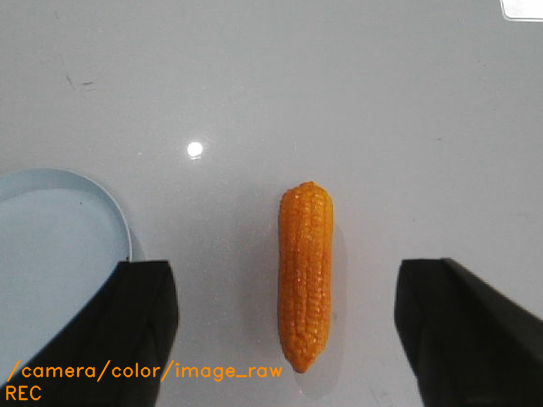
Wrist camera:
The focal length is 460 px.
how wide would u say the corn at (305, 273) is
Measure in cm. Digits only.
3.8
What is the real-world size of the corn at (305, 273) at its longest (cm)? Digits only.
13.8
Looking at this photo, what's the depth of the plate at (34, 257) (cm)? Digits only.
39.2
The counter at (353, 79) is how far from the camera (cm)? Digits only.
45.8
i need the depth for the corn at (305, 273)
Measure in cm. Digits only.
33.2
